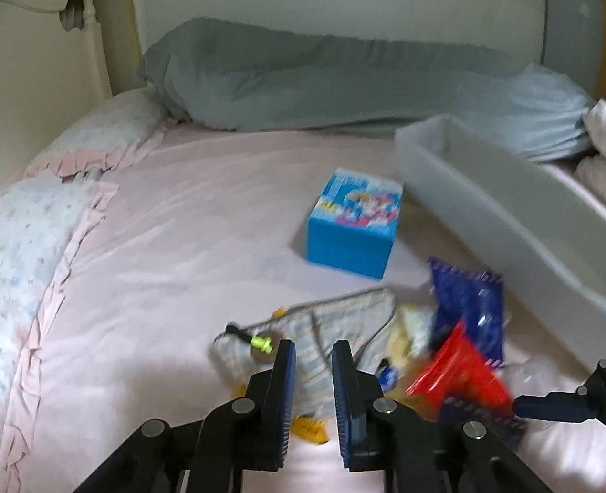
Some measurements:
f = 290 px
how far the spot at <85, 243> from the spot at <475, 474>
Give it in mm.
About 494 mm

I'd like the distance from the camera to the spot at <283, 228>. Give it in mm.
About 349 mm

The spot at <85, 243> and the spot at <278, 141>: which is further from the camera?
The spot at <278, 141>

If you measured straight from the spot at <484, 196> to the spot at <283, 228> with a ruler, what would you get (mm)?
About 225 mm

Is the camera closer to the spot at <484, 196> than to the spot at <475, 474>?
Nope

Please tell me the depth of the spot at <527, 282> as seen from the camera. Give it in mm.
About 194 mm

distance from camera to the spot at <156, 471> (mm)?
About 47 mm

